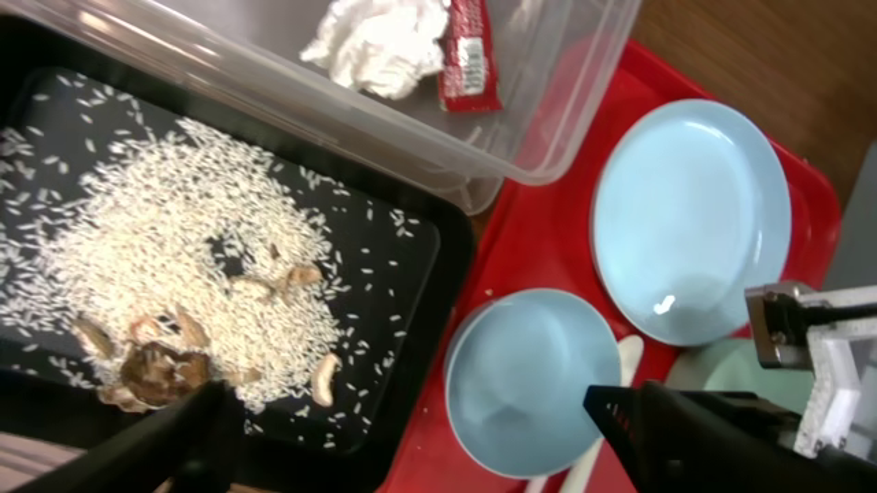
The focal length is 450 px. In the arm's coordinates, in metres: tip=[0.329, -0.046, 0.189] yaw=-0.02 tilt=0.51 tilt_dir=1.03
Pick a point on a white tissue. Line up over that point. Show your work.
White tissue: pixel (376, 48)
Where the gripper would land: (354, 293)
Gap right in the picture ≈ 0.008 m
Gap up in the picture ≈ 0.144 m
Picture right, in the arm's axes = (cos(yaw), sin(yaw)) = (cos(-0.02), sin(-0.02)) = (1.000, -0.020)
Picture up, in the arm's axes = (-sin(yaw), cos(yaw)) = (0.020, 1.000)
Move = gap right × picture right + gap up × picture up = 0.008 × (1.000, -0.020) + 0.144 × (0.020, 1.000) = (0.011, 0.144) m
Goal = tip + move = (0.329, -0.046) + (0.011, 0.144) = (0.340, 0.098) m
Distance to move = √(0.011² + 0.144²) = 0.144 m
Lined up before moving (within 0.02 m)? 0.144 ≥ 0.02, so no
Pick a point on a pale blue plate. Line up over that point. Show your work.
Pale blue plate: pixel (692, 206)
Where the gripper would land: (354, 293)
Gap right in the picture ≈ 0.268 m
Gap up in the picture ≈ 0.065 m
Picture right, in the arm's axes = (cos(yaw), sin(yaw)) = (cos(-0.02), sin(-0.02)) = (1.000, -0.020)
Picture up, in the arm's axes = (-sin(yaw), cos(yaw)) = (0.020, 1.000)
Move = gap right × picture right + gap up × picture up = 0.268 × (1.000, -0.020) + 0.065 × (0.020, 1.000) = (0.269, 0.060) m
Goal = tip + move = (0.329, -0.046) + (0.269, 0.060) = (0.598, 0.014) m
Distance to move = √(0.269² + 0.060²) = 0.276 m
Lined up before moving (within 0.02 m)? 0.276 ≥ 0.02, so no
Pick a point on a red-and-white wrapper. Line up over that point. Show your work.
Red-and-white wrapper: pixel (467, 80)
Where the gripper would land: (354, 293)
Gap right in the picture ≈ 0.066 m
Gap up in the picture ≈ 0.134 m
Picture right, in the arm's axes = (cos(yaw), sin(yaw)) = (cos(-0.02), sin(-0.02)) = (1.000, -0.020)
Picture up, in the arm's axes = (-sin(yaw), cos(yaw)) = (0.020, 1.000)
Move = gap right × picture right + gap up × picture up = 0.066 × (1.000, -0.020) + 0.134 × (0.020, 1.000) = (0.069, 0.133) m
Goal = tip + move = (0.329, -0.046) + (0.069, 0.133) = (0.398, 0.087) m
Distance to move = √(0.069² + 0.133²) = 0.150 m
Lined up before moving (within 0.02 m)? 0.150 ≥ 0.02, so no
